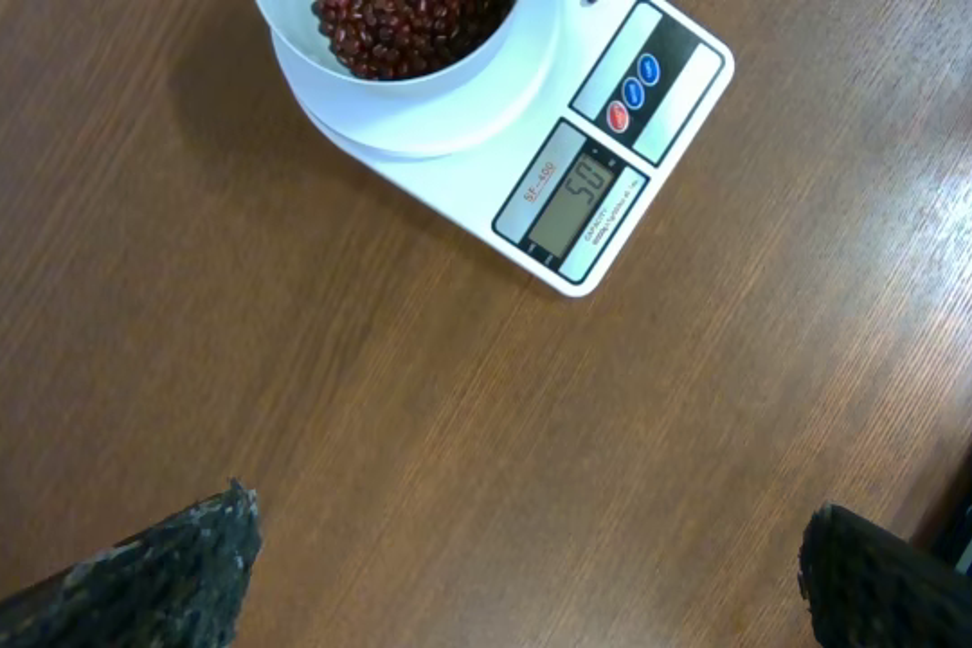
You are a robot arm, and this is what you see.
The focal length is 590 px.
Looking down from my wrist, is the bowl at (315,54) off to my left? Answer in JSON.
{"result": true}
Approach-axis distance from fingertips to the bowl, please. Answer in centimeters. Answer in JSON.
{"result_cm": 20.6}
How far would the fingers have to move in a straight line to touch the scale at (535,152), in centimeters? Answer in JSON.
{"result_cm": 23.3}
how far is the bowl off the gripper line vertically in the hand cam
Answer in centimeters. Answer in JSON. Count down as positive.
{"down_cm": -6.7}
